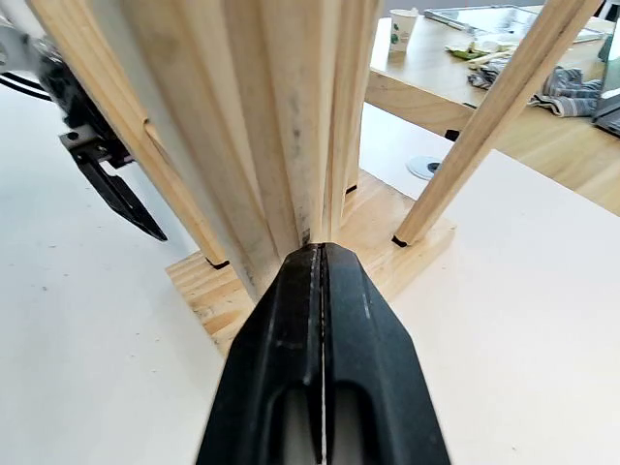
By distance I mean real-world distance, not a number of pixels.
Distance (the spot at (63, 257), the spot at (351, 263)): 327 millimeters
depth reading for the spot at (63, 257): 284 millimeters
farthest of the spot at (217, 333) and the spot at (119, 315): the spot at (119, 315)
